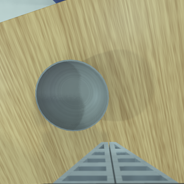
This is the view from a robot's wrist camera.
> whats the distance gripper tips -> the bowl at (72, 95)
28.0 centimetres
